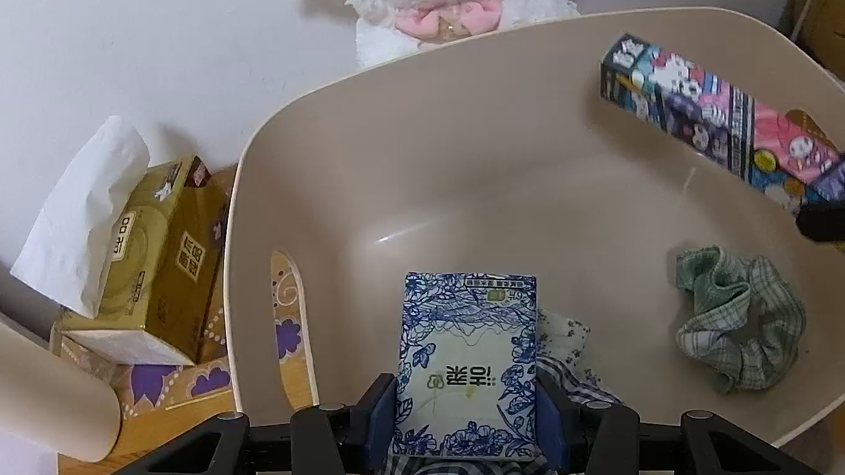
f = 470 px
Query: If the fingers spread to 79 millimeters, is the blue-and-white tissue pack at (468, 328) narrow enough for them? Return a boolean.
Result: True
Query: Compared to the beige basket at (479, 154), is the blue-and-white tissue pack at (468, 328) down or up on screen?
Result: Down.
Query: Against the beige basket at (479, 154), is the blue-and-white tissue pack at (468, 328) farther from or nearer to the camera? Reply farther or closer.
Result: Closer.
